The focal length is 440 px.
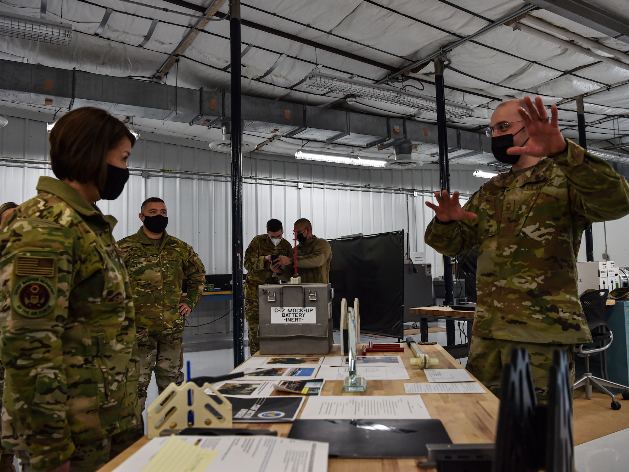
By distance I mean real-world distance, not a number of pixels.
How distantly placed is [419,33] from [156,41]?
2.96 metres

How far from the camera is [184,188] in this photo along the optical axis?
7847 millimetres

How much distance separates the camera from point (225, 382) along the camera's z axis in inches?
56.9

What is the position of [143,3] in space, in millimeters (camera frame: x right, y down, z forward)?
(-1649, -2237, 4258)

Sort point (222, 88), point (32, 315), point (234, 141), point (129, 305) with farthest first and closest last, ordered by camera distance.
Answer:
1. point (222, 88)
2. point (234, 141)
3. point (129, 305)
4. point (32, 315)

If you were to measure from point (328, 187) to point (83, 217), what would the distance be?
841 cm

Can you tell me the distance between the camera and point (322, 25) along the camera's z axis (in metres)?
4.79

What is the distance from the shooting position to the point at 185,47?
16.8 ft

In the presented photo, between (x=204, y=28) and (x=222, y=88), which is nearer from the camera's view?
(x=204, y=28)

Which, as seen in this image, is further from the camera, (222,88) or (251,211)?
(251,211)

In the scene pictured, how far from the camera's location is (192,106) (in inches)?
228

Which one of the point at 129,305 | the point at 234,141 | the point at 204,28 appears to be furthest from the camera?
the point at 204,28

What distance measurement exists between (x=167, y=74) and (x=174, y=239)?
3.61 meters

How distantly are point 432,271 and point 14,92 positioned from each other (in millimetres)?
8665

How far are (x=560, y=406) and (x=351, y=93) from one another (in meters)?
5.31

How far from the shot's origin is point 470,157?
8615 millimetres

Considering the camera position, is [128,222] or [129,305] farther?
[128,222]

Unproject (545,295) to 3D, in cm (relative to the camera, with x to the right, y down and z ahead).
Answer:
(78, 20, 149)

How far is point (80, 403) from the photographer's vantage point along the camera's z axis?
1081mm

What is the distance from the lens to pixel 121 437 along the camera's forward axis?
123 cm

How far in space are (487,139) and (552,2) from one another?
14.3ft

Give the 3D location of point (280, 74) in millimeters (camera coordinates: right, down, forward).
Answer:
(-444, -2135, 5839)

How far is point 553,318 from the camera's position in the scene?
1468 mm
